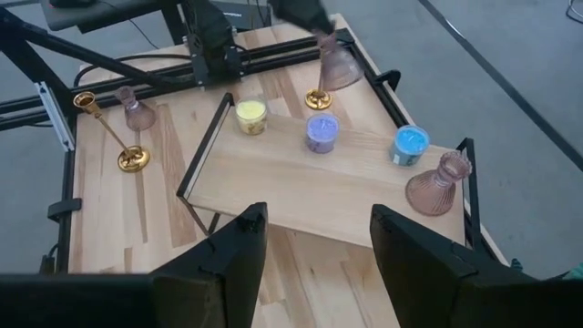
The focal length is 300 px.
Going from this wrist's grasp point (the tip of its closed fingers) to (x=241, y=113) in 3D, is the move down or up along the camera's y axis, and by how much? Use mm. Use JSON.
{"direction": "up", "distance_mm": 103}

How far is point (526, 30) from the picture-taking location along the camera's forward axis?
2.288 metres

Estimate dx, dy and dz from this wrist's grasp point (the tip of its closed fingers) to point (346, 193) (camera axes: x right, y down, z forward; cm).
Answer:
(7.3, 2.4, 34.3)

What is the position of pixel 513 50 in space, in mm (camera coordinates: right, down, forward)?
(1639, -849, 2166)

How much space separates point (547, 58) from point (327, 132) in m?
2.524

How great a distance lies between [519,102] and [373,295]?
201.1 centimetres

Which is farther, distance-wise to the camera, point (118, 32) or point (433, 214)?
point (118, 32)

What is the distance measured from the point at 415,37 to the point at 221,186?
7.569 feet

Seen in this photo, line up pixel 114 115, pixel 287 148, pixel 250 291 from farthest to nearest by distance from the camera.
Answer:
pixel 114 115
pixel 287 148
pixel 250 291

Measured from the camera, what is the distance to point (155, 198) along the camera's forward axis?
609 mm

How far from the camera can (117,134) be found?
694 millimetres

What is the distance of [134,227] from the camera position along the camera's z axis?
57.7cm

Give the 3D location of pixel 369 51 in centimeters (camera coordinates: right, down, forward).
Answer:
(57.1, -83.5, 216.2)

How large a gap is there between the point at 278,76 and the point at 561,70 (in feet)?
7.586

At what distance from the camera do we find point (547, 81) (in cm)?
198.1

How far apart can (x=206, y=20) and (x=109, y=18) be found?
39.9cm

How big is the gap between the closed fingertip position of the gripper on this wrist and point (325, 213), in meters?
0.333

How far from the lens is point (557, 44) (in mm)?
2182

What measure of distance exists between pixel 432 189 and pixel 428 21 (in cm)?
245.3

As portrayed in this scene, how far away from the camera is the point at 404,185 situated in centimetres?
45.7

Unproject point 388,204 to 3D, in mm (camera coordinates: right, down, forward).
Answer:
(145, 58, 441)

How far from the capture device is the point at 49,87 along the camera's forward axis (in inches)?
25.40

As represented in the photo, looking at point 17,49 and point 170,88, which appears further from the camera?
point 170,88

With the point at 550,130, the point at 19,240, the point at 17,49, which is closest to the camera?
the point at 17,49

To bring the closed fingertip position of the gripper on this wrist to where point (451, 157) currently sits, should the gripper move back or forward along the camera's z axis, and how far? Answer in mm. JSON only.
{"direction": "forward", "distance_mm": 267}

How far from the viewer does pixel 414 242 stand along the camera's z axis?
75 millimetres

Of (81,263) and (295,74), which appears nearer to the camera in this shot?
(81,263)
